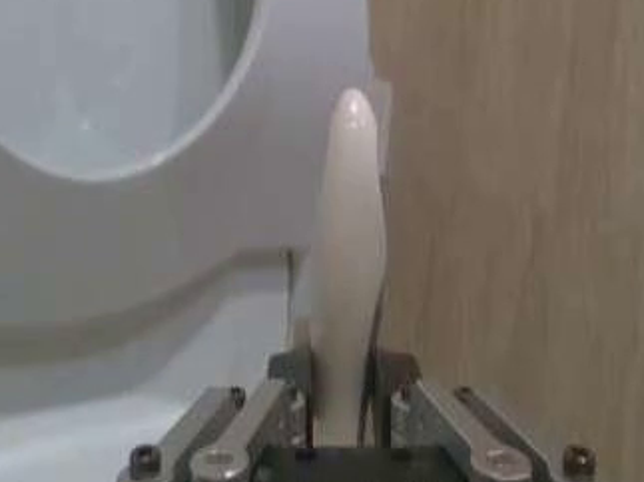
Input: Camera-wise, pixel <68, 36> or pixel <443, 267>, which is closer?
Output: pixel <68, 36>
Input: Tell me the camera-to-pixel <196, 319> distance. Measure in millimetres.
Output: approximately 400 mm
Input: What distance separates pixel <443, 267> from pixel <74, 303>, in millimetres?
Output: approximately 530 mm
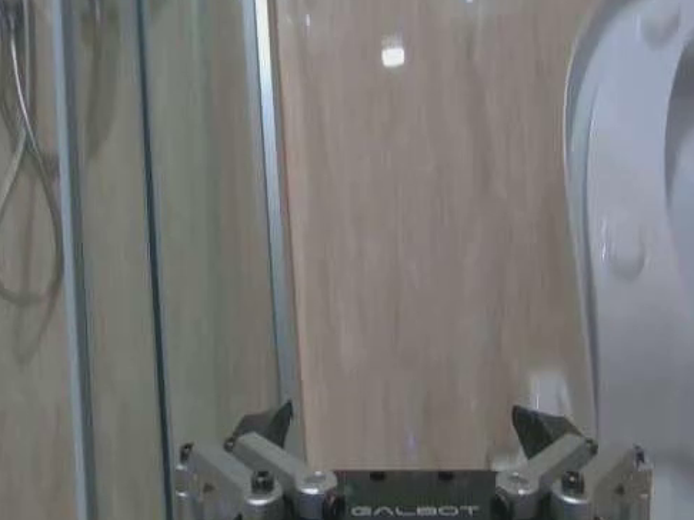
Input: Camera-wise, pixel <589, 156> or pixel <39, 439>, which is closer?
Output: pixel <589, 156>
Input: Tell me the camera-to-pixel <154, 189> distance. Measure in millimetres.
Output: approximately 461 mm
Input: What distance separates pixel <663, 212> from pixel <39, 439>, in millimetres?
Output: approximately 996 mm
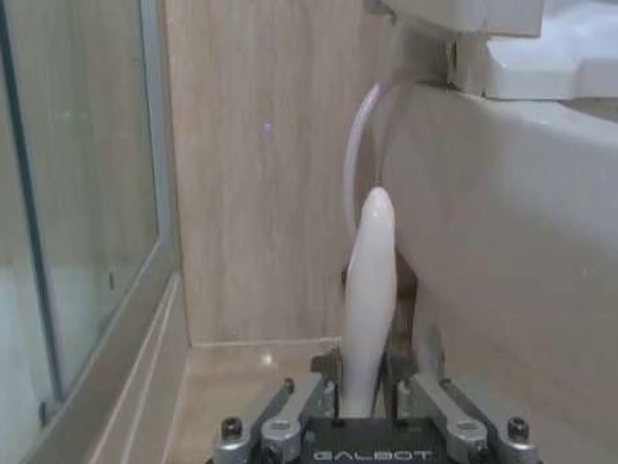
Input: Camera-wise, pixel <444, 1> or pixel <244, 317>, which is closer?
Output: pixel <444, 1>
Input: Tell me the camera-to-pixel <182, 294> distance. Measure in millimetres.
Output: approximately 738 mm
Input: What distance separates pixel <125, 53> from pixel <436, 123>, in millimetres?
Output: approximately 424 mm
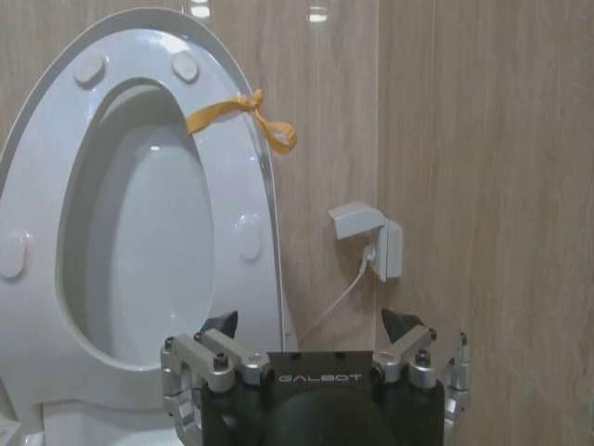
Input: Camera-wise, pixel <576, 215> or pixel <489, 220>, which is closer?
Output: pixel <576, 215>
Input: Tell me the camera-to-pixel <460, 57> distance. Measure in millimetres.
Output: approximately 479 mm
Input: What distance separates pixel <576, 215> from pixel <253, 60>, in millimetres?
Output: approximately 654 mm
